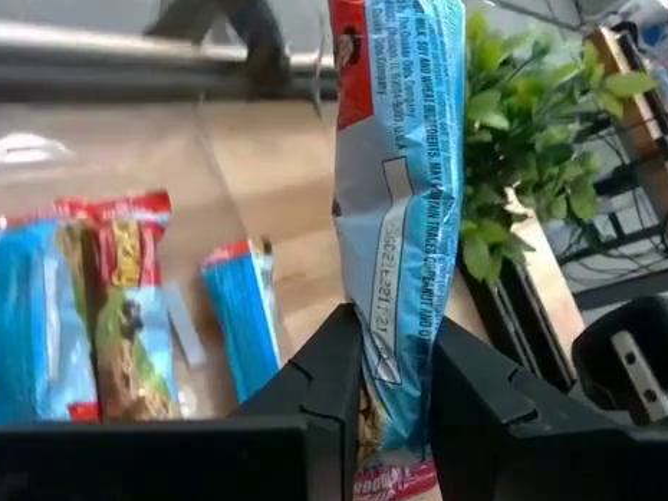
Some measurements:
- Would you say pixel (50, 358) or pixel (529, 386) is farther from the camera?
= pixel (50, 358)
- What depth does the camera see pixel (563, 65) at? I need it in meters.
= 0.293
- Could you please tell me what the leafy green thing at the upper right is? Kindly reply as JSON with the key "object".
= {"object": "plant"}
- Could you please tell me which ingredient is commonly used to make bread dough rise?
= Yeast.
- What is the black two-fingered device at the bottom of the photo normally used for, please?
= It is normally used for grasping and holding objects.
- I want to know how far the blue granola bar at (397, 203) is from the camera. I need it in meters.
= 0.089
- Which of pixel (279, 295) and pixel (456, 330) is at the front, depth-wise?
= pixel (456, 330)
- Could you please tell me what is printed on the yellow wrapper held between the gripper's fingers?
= The wrapper is mostly blue, with ingredient text and a date code.
